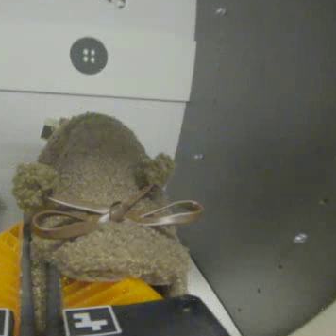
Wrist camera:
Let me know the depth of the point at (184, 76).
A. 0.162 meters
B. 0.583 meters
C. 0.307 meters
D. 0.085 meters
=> C.
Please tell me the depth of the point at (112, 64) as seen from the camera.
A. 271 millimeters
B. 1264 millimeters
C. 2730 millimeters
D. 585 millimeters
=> A.
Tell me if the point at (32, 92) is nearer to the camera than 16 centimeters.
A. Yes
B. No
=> B.
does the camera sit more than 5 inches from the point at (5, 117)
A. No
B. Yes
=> B.
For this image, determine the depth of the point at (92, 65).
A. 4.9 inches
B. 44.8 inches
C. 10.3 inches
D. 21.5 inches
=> C.
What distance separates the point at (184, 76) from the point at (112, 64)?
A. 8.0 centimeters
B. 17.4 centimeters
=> A.
